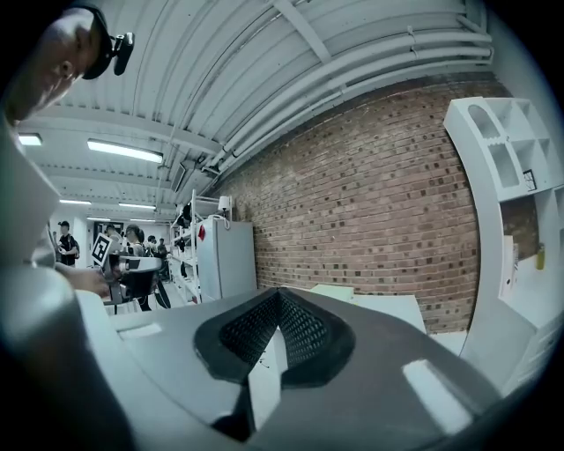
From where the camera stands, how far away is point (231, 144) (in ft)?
4.93

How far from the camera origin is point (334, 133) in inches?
42.70

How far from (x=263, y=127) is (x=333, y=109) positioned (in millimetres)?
790

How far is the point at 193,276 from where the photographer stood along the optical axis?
74.37 inches

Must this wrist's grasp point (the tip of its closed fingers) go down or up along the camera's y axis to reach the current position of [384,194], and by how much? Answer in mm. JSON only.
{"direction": "up", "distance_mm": 276}

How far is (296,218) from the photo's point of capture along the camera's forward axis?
52.47 inches

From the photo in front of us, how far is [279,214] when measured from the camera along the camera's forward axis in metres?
1.47

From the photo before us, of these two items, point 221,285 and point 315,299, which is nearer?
point 315,299

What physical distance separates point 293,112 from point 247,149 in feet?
2.56

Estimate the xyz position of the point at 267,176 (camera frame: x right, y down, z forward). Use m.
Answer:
(-0.191, -0.603, 1.626)

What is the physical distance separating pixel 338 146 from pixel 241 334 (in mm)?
1371

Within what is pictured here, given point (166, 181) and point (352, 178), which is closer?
point (352, 178)

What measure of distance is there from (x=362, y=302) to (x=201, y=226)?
1.66 m

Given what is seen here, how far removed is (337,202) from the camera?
1.07 metres

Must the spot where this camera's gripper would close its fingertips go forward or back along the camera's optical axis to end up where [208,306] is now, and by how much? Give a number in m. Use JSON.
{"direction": "back", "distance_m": 0.040}

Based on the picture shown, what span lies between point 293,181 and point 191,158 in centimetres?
217.1

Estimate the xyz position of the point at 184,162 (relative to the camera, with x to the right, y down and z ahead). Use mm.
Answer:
(-1754, -1106, 1948)

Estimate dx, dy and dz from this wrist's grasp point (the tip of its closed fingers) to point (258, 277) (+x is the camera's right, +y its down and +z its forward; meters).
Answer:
(-0.306, 0.651, 1.552)

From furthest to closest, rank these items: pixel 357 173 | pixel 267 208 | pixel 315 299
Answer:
pixel 267 208
pixel 357 173
pixel 315 299

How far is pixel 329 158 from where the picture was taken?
112.2 cm

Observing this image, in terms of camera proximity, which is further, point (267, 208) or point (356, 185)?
point (267, 208)

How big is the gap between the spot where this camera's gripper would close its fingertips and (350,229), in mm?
1049

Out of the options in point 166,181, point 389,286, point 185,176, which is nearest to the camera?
point 389,286

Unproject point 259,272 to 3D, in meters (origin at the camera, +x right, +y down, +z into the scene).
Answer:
(-0.298, 0.627, 1.650)

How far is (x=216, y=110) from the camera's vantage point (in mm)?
1294

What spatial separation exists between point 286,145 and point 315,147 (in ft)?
1.32

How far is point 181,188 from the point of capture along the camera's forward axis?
2.63 meters
